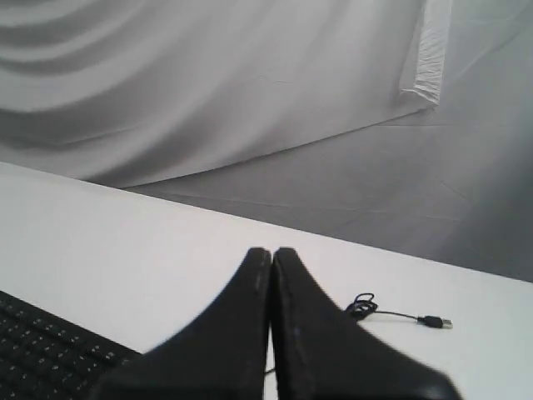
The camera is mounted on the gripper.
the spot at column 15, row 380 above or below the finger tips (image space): below
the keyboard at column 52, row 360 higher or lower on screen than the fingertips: lower
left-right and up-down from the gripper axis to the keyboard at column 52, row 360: left: 198 millimeters and down: 216 millimeters
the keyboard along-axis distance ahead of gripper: 206 millimeters
